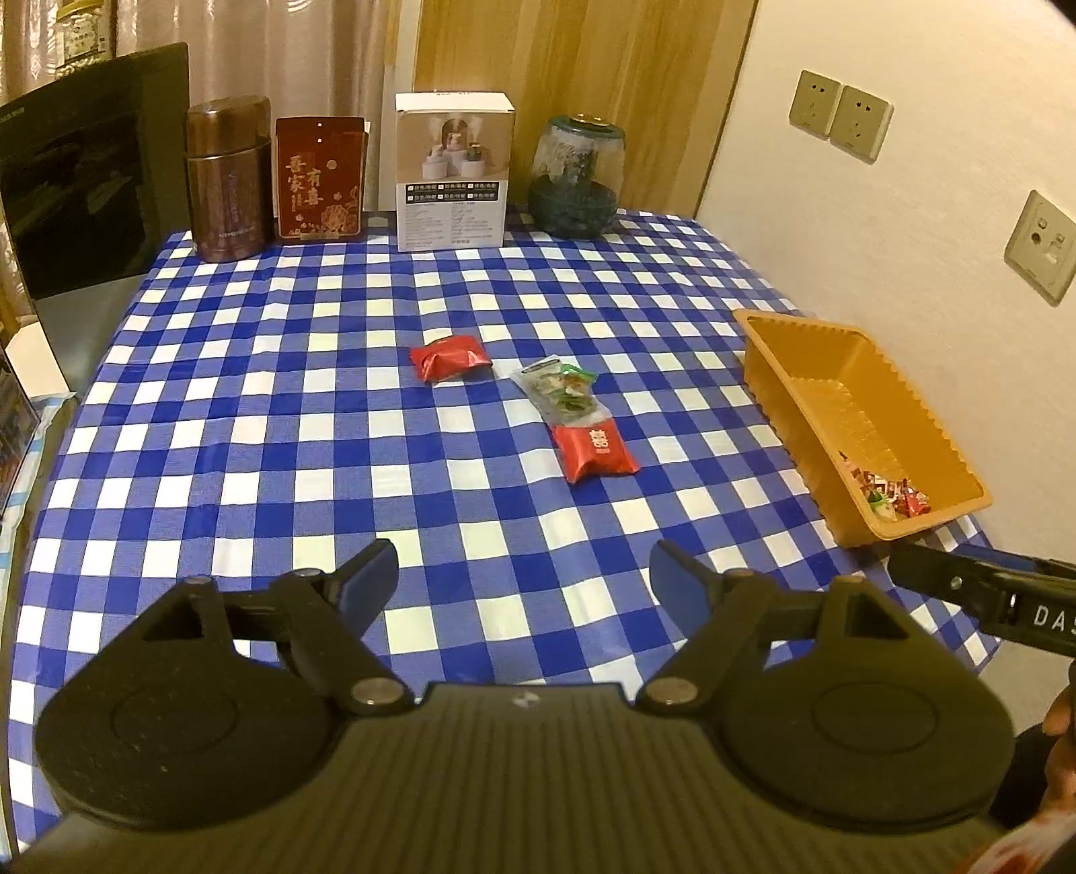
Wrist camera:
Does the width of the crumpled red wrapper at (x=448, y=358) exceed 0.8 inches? Yes.
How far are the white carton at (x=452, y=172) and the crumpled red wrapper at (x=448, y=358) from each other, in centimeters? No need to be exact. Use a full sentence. Measured point to point, the white carton at (x=452, y=172) and the crumpled red wrapper at (x=448, y=358) are 26 centimeters apart.
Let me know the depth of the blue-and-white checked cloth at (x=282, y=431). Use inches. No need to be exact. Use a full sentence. The distance between the lens and the blue-and-white checked cloth at (x=282, y=431) is 14 inches.
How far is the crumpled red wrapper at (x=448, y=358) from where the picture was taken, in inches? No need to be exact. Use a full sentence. The crumpled red wrapper at (x=448, y=358) appears at a camera distance of 16 inches.
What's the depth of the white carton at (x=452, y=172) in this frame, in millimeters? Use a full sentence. The white carton at (x=452, y=172) appears at a camera distance of 522 millimeters.
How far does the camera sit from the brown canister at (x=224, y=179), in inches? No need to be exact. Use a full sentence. The brown canister at (x=224, y=179) lies at roughly 18 inches from the camera.
